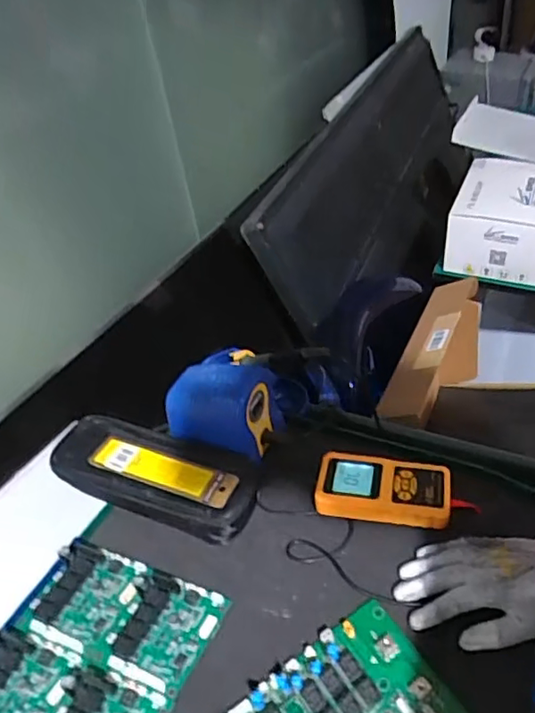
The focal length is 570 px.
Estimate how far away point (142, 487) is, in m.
0.607
